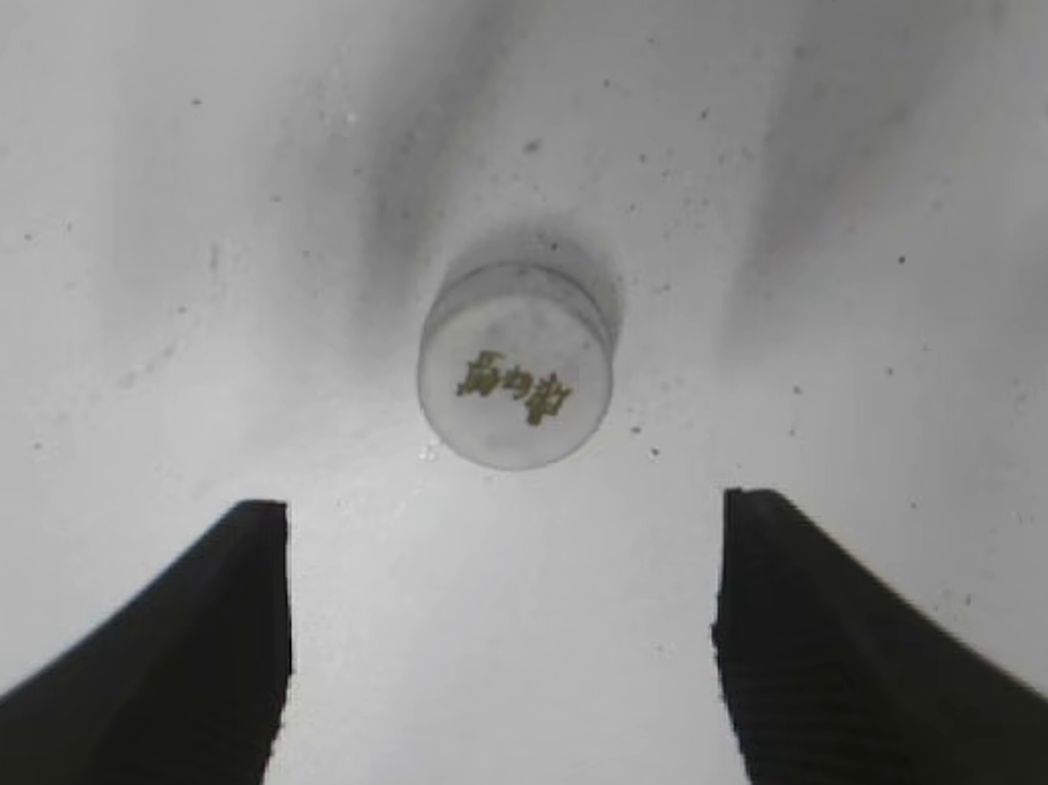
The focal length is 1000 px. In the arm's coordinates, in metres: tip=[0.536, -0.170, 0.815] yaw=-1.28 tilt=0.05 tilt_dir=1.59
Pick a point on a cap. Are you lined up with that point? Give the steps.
Cap: pixel (516, 378)
Going straight down, the gripper lands at: (515, 433)
Error right in the image ≈ 0.000 m
Error up in the image ≈ 0.009 m
Image right, in the arm's axes = (cos(yaw), sin(yaw)) = (cos(-1.28), sin(-1.28)) = (0.287, -0.958)
Image up, in the arm's axes = (-sin(yaw), cos(yaw)) = (0.958, 0.287)
Move = error right × image right + error up × image up = 0.000 × (0.287, -0.958) + 0.009 × (0.958, 0.287) = (0.009, 0.003) m
Target = tip + move = (0.536, -0.170) + (0.009, 0.003) = (0.545, -0.167) m
Length of the move = √(0.009² + 0.003²) = 0.009 m
Lined up (within 0.02 m)? 0.009 < 0.02, so yes
